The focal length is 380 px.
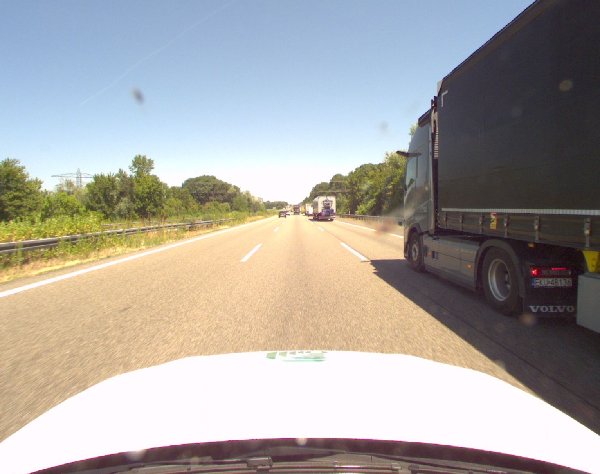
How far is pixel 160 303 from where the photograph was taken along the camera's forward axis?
255 inches

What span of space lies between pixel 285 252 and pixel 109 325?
8.99m

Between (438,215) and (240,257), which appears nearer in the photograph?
(438,215)

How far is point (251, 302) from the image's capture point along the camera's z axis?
650cm

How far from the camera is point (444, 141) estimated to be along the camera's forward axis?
7.43 metres

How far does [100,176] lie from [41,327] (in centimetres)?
6155

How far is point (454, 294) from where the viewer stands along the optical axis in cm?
690

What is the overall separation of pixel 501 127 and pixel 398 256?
24.2 feet

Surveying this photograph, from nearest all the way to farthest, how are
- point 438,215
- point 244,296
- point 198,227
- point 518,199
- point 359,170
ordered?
1. point 518,199
2. point 244,296
3. point 438,215
4. point 198,227
5. point 359,170

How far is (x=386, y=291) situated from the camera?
7.14 meters

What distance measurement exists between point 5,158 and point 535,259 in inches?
2058

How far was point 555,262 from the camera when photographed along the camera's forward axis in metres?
4.38

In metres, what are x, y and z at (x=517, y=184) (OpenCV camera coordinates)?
(2.88, -0.69, 5.05)

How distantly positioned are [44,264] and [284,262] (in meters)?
7.52

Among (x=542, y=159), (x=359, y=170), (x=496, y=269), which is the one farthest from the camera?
(x=359, y=170)

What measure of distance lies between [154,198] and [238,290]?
77.9m

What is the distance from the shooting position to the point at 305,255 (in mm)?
13029

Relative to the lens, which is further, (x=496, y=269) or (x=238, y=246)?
(x=238, y=246)

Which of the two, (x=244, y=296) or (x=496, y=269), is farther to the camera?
(x=244, y=296)

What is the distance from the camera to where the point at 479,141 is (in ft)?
19.5

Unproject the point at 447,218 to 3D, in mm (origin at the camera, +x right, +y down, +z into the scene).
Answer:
(2896, -378, 7494)

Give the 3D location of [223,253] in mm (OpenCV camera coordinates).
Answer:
(-2821, 582, 14124)

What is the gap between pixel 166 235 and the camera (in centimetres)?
2164
